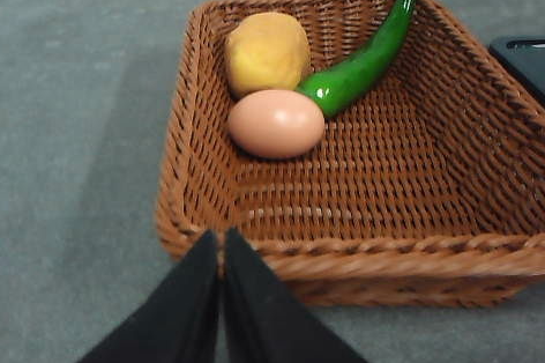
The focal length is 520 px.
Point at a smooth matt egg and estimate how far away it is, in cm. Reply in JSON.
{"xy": [277, 124], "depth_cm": 30.9}
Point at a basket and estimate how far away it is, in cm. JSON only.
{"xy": [443, 189], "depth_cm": 30.5}
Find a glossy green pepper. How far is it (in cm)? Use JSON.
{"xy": [368, 58], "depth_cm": 38.1}
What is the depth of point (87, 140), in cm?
38.0
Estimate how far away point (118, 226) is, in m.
0.30
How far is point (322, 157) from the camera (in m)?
0.33
